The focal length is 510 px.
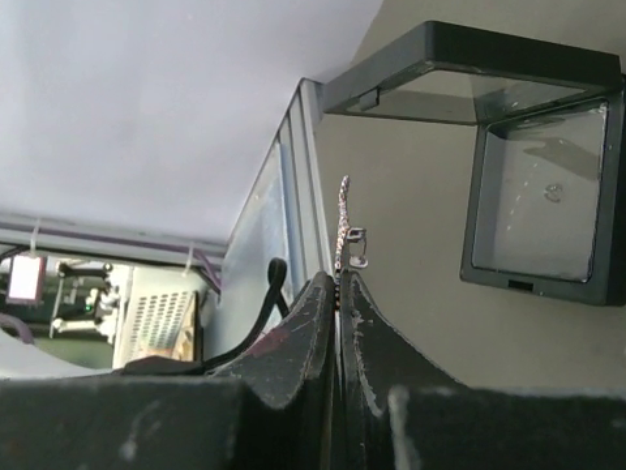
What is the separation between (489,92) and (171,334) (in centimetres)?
71.5

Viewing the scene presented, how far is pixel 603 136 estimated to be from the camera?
5.93 inches

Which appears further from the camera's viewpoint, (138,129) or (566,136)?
(138,129)

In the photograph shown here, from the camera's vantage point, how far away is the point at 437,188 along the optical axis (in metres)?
0.25

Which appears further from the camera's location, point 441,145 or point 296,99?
point 296,99

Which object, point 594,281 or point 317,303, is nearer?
point 317,303

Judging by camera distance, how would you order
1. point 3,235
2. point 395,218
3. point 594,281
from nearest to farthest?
point 594,281 < point 395,218 < point 3,235

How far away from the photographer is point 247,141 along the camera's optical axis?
0.54m

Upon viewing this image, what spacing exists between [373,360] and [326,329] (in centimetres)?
1.8

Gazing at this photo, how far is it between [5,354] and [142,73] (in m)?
0.26

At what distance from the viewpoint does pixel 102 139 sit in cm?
52.7

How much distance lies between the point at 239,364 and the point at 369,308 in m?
0.04

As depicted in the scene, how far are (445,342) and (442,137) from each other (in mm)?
99

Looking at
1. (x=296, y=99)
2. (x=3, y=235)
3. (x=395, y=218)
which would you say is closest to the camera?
(x=395, y=218)

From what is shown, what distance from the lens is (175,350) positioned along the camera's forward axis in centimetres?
79.8

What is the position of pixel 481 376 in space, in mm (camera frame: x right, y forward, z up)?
(67, 199, -56)

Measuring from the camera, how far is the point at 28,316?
10.897 feet

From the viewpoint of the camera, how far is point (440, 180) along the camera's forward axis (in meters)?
0.25

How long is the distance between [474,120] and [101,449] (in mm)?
187

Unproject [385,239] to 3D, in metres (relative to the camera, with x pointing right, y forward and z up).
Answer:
(0.042, 0.292, -0.002)

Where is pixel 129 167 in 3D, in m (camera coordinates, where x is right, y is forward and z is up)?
(-0.197, 0.563, 0.073)

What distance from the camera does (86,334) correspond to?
3.11m

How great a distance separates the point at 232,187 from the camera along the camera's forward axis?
1.975 ft
